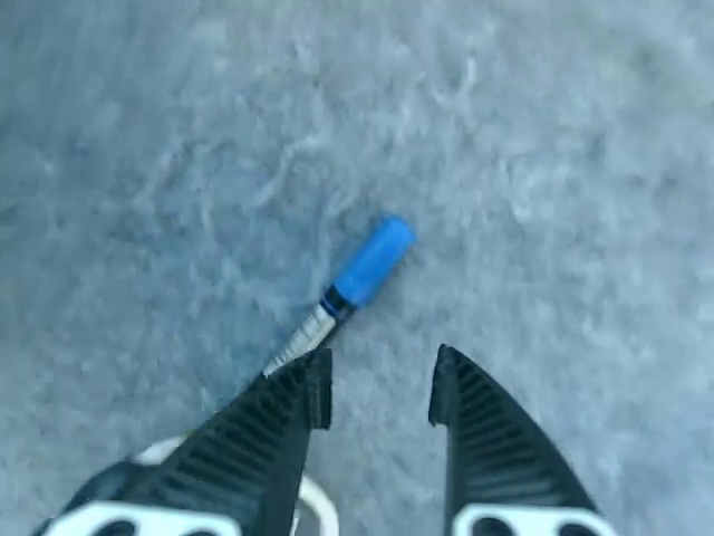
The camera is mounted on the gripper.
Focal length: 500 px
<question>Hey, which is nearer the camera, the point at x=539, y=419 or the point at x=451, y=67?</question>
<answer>The point at x=451, y=67</answer>
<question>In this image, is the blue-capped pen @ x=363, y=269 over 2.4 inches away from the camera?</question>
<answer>Yep</answer>
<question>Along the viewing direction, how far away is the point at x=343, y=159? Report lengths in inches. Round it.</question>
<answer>5 inches</answer>
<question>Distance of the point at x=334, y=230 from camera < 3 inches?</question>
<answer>Nope</answer>
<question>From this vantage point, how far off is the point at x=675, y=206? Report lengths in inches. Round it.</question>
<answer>5 inches</answer>
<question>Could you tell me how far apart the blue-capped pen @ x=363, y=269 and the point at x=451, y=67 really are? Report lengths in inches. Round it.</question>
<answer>2 inches</answer>
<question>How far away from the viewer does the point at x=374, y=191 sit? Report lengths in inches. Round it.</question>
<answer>5 inches</answer>
